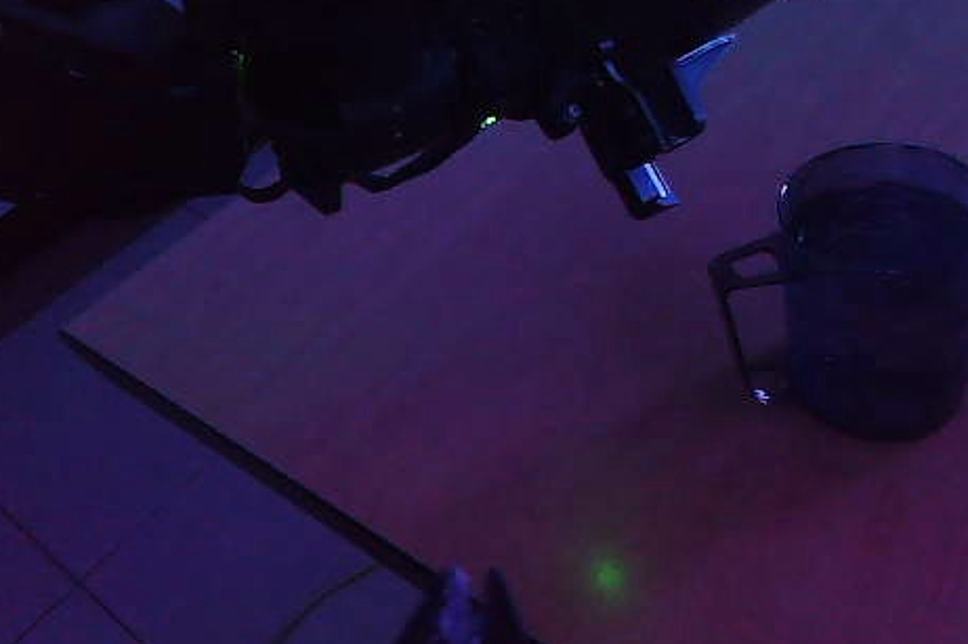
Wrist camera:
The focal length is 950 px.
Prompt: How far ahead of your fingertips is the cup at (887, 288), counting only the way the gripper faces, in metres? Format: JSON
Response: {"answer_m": 0.216}

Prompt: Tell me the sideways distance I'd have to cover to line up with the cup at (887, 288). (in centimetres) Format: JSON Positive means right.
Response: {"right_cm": 12.3}

